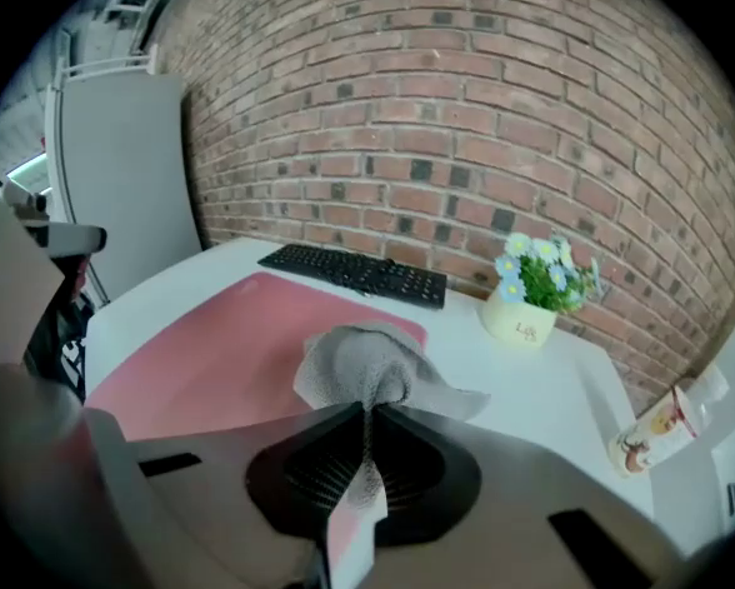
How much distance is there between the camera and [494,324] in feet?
0.913

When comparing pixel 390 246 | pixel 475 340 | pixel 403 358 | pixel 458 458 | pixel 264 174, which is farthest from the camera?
pixel 264 174

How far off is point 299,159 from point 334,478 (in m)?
0.592

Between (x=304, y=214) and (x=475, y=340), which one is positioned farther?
(x=304, y=214)

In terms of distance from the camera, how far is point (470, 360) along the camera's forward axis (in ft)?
0.776

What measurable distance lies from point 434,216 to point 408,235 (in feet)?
0.236

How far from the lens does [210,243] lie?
80.4 centimetres

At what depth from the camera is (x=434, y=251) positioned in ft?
1.335

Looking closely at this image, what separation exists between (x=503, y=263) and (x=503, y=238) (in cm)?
15.3

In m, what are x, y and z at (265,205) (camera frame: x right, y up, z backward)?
(-0.330, 0.291, -0.544)

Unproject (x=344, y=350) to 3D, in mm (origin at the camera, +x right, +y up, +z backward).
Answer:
(-15, -36, -116)

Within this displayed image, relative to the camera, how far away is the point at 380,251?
18.25 inches

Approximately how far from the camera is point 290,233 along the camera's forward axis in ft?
1.821

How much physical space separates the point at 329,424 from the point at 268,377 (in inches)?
6.48

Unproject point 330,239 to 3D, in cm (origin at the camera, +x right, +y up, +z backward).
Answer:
(-10.2, 15.2, -50.7)

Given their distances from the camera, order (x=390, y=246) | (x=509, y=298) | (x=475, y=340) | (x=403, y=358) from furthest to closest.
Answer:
(x=390, y=246) → (x=475, y=340) → (x=509, y=298) → (x=403, y=358)

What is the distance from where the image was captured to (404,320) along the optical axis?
300 mm

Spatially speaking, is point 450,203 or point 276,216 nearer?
point 450,203

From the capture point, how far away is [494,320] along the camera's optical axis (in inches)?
10.97

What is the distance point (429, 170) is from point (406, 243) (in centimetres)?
16.3

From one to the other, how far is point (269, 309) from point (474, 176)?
44.8cm

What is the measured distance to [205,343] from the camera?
0.226m

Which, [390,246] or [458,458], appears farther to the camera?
[390,246]
